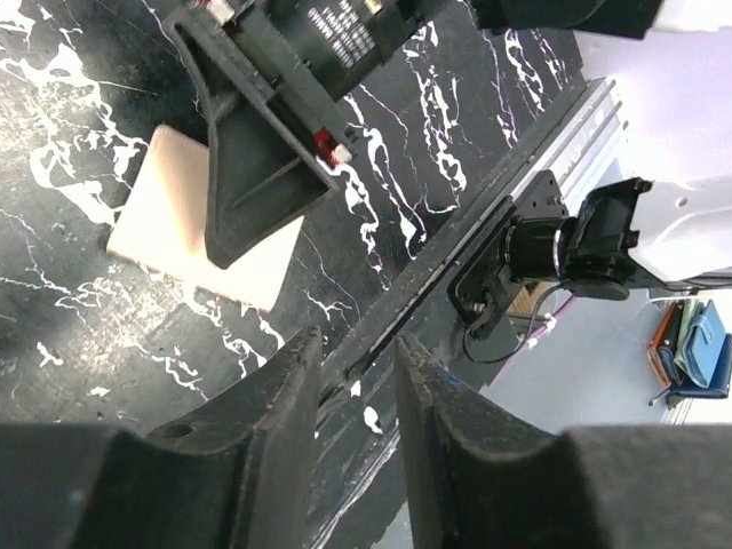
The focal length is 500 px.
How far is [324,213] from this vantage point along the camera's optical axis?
36.1 cm

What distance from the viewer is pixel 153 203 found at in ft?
0.925

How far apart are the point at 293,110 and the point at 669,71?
0.533 metres

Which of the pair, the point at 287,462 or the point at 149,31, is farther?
the point at 149,31

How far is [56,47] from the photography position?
252 mm

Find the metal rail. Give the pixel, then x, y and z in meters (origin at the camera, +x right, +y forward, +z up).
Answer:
(583,140), at (0.258, 0.586, 0.159)

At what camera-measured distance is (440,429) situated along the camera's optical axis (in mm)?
76

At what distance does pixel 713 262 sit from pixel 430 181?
0.715 ft

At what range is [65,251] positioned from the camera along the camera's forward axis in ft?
0.848

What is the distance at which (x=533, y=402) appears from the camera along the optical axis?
540 millimetres

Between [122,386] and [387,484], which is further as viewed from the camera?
[387,484]

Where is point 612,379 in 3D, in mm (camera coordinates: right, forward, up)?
(329, 657, -140)

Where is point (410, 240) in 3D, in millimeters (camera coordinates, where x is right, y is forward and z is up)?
(37, 417, 28)

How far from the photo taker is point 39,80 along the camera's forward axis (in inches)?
9.77

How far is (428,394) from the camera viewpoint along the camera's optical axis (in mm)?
93

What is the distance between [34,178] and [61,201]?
0.016m

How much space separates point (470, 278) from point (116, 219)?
0.988 ft

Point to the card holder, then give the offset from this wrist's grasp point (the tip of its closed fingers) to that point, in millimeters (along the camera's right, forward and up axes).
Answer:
(161, 217), offset (-115, 136, 52)

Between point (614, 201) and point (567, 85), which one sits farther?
point (567, 85)
